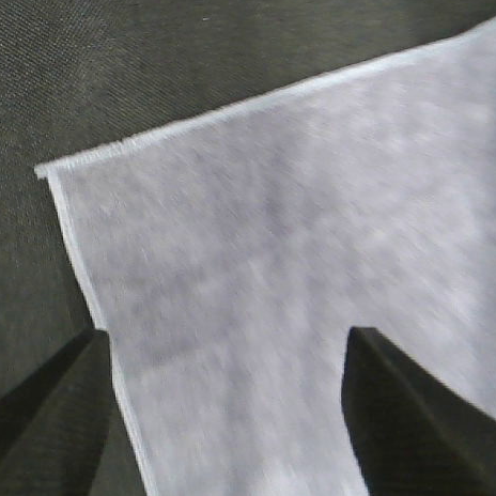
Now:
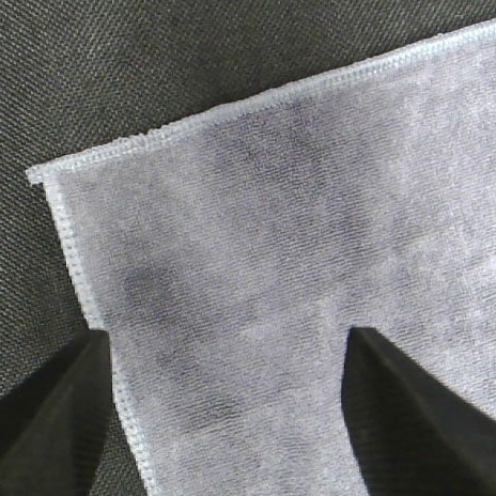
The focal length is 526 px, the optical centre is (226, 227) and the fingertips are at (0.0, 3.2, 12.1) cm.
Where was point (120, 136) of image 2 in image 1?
[103, 143]
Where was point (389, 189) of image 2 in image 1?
[299, 182]
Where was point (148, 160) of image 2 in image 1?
[124, 162]
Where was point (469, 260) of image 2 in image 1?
[360, 232]
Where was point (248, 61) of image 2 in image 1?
[195, 92]
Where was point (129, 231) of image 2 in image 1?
[110, 213]
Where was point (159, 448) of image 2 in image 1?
[132, 378]
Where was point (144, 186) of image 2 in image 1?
[121, 181]
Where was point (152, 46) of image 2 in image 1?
[126, 82]
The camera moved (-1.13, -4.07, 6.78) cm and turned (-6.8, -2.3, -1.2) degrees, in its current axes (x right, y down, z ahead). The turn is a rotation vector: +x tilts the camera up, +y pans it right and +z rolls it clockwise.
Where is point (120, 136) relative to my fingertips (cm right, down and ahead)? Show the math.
Same point in image 1: (103, 143)
Lens distortion: small
Corrected for the turn = (103, 143) rotated by (6.8, 2.3, 1.2) degrees = (125, 76)
Parallax in y = 76 - 136 = -60 px
Pixels from centre = 76 - 227 = -151 px
Depth = (focal length × move down - pixels from centre × move ahead) / parallax = (526 × (-4.07) - (-151) × 6.78) / (-60) = (-2140.82 - (-1023.78)) / (-60) = -1117.04 / (-60) = 18.6 cm
Right of the camera = (x - centre x) × depth / focal length = (120 - 226) × 18.6 / 526 = -3.7 cm
Down from the camera = (y - centre y) × depth / focal length = (136 - 227) × 18.6 / 526 = -3.2 cm
From the fingertips = (right, down, depth) - fingertips = (-3.7, -3.2, 18.6) - (0.0, 3.2, 12.1) = (-3.7, -6.4, 6.5) cm
Between the fingers? no
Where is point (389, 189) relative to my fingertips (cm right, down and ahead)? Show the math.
Same point in image 1: (299, 182)
Lens distortion: small
Corrected for the turn = (299, 182) rotated by (6.8, 2.3, 1.2) degrees = (324, 119)
Parallax in y = 119 - 189 = -70 px
Pixels from centre = 119 - 227 = -108 px
Depth = (focal length × move down - pixels from centre × move ahead) / parallax = (526 × (-4.07) - (-108) × 6.78) / (-70) = (-2140.82 - (-732.24)) / (-70) = -1408.58 / (-70) = 20.1 cm
Right of the camera = (x - centre x) × depth / focal length = (389 - 226) × 20.1 / 526 = 6.2 cm
Down from the camera = (y - centre y) × depth / focal length = (189 - 227) × 20.1 / 526 = -1.5 cm
From the fingertips = (right, down, depth) - fingertips = (6.2, -1.5, 20.1) - (0.0, 3.2, 12.1) = (6.2, -4.7, 8.0) cm
Between the fingers? no
